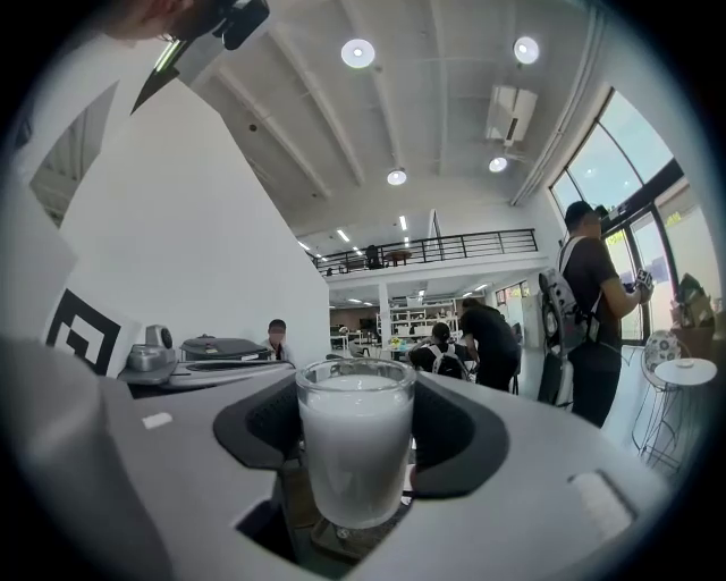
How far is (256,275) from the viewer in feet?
5.673

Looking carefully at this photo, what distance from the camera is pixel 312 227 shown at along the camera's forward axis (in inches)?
227.82

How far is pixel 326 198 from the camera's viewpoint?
5420 millimetres

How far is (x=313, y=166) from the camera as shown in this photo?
4314 mm

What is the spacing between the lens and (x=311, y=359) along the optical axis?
2.560m

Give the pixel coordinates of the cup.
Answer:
(355, 447)

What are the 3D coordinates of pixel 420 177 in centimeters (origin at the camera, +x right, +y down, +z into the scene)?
(187.5, -360.5, 474.9)

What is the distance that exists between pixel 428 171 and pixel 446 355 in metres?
5.437

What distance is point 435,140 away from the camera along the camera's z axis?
11.273ft

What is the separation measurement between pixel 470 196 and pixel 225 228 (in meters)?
6.207

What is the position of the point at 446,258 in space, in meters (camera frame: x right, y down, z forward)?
(2.517, -0.944, 4.737)

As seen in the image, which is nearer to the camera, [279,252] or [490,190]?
[279,252]

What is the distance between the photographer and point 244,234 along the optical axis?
1589mm

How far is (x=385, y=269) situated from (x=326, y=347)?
2686 mm

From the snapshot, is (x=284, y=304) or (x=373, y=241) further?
(x=373, y=241)

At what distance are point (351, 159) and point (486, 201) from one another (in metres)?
4.348

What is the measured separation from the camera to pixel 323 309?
322.1cm

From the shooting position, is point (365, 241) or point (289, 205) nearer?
point (289, 205)
